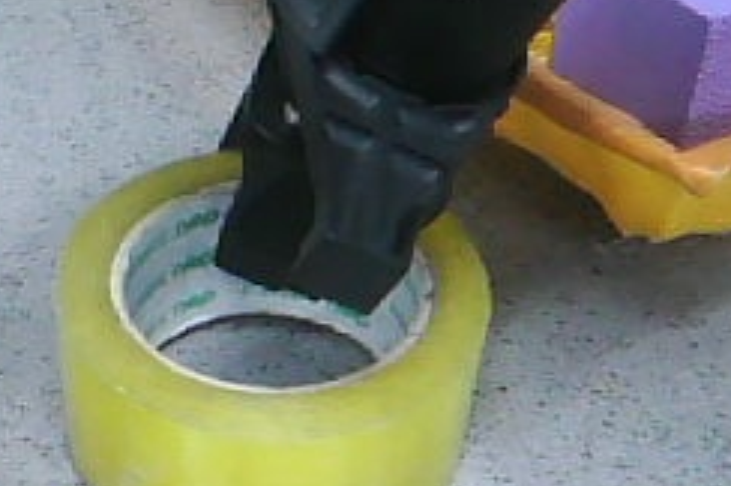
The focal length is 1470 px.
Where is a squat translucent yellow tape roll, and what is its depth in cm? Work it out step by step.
Location: (232, 472)
Endpoints: (61, 317), (465, 418)
Size in pixels = sqrt((465 - 61)**2 + (418 - 317)**2) = 416 px
Real size ~ 10.3 cm
Distance from the camera = focal length * real size / size in pixels = 1470 * 10.3 / 416 = 36.4 cm
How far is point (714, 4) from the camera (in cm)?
41.2
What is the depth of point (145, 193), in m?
0.399
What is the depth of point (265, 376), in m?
0.416
